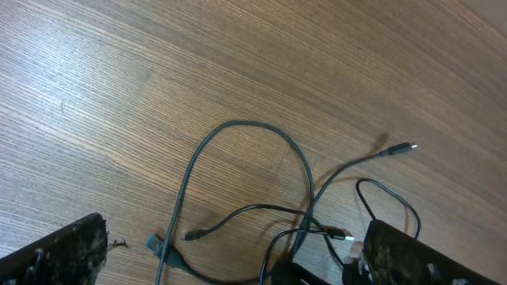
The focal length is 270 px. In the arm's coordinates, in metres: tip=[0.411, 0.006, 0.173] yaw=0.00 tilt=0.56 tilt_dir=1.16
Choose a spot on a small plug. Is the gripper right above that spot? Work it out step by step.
Small plug: at (405, 147)
Where the gripper would land: (193, 177)
Offset right in the image: about 0.262 m
Offset up in the image: about 0.033 m
Image right, in the arm's axes = (cos(yaw), sin(yaw)) = (cos(0.00), sin(0.00)) = (1.000, 0.000)
Image up, in the arm's axes = (-sin(yaw), cos(yaw)) = (0.000, 1.000)
Move = offset right * image right + offset up * image up = 0.262 * (1.000, 0.000) + 0.033 * (0.000, 1.000) = (0.262, 0.033) m
New position = tip + move = (0.411, 0.006) + (0.262, 0.033) = (0.673, 0.039) m
Distance to move = sqrt(0.262^2 + 0.033^2) = 0.264 m
Lined up (within 0.02 m)? 0.264 >= 0.02, so no
